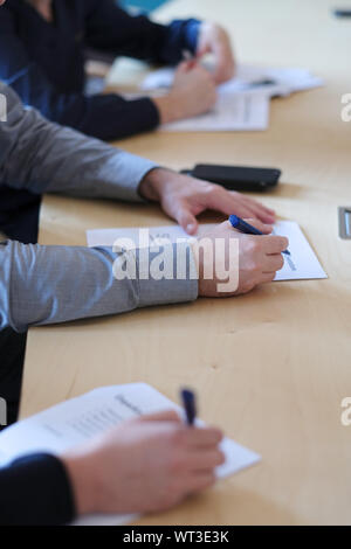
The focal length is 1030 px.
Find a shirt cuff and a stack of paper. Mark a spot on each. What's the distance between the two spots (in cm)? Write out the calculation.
Shirt cuff: pixel (172, 275), depth ≈ 115.5 cm
Stack of paper: pixel (238, 98), depth ≈ 179.6 cm
Gap across the image ≈ 32.8 cm
Depth gap = 179.6 - 115.5 = 64.1 cm
Total distance = √(gap across the image² + depth gap²) = √(32.8² + 64.1²) = 72.0 cm
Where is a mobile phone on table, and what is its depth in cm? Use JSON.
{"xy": [238, 176], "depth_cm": 142.8}
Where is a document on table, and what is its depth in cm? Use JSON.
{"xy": [173, 233], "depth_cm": 130.6}
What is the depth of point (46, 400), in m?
1.022
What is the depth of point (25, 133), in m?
1.428
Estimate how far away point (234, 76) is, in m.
1.899
